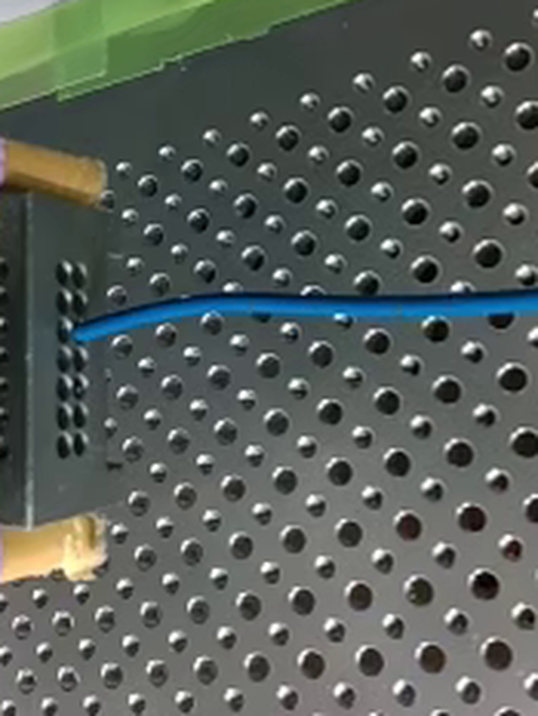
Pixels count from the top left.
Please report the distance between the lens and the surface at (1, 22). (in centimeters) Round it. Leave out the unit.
40
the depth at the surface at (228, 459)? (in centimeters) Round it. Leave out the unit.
33
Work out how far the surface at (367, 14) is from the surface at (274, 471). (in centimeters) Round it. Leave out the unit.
16
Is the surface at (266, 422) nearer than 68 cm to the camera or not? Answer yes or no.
Yes.
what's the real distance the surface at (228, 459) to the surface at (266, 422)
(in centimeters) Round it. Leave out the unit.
2
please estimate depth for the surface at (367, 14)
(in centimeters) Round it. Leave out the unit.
32
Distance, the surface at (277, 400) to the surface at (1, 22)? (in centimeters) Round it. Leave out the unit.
22
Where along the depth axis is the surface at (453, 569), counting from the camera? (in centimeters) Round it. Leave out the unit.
29
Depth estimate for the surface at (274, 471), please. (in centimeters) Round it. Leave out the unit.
32
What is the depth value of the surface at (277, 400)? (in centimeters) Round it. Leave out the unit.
32
